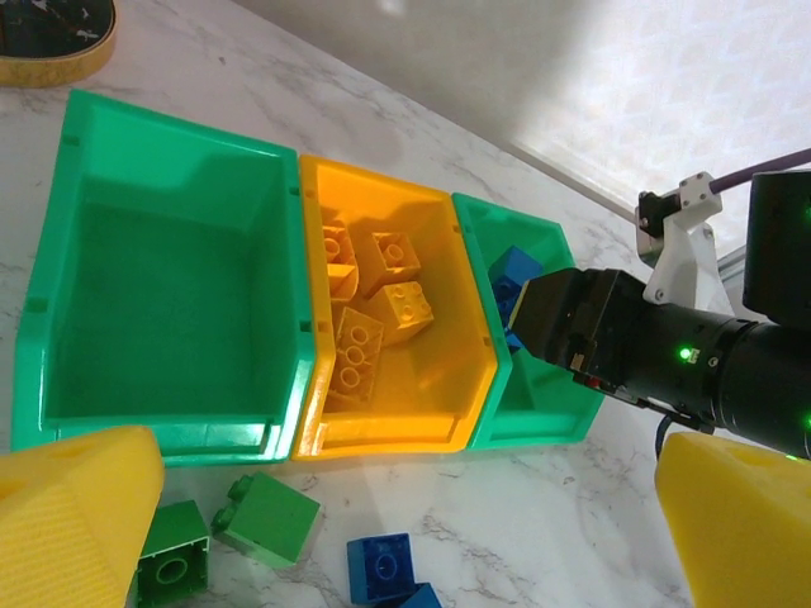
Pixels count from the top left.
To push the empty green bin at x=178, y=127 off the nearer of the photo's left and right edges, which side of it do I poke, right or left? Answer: right
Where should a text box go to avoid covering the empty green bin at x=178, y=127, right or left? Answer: right
